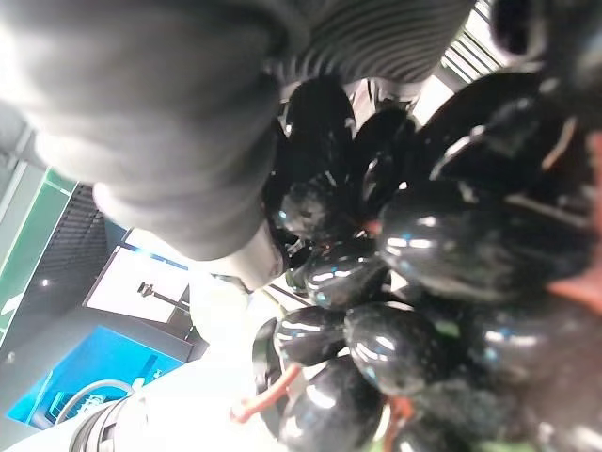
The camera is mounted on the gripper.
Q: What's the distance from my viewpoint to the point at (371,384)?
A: 8.6 centimetres
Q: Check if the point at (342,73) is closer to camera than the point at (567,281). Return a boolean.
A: false
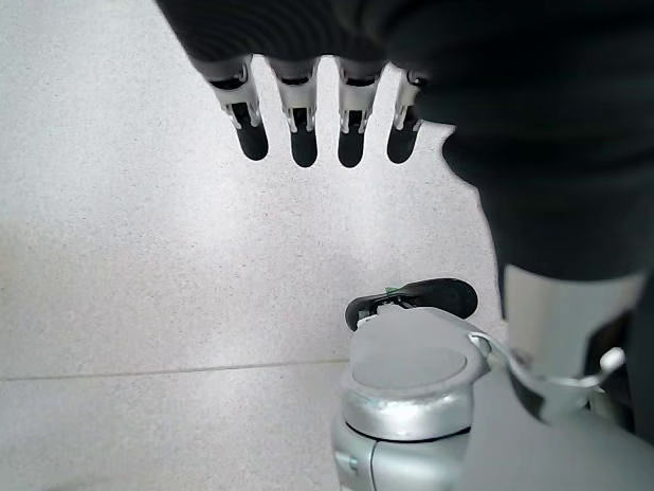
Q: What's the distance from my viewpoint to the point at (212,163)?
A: 56.6 centimetres
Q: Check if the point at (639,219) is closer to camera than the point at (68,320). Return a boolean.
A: true
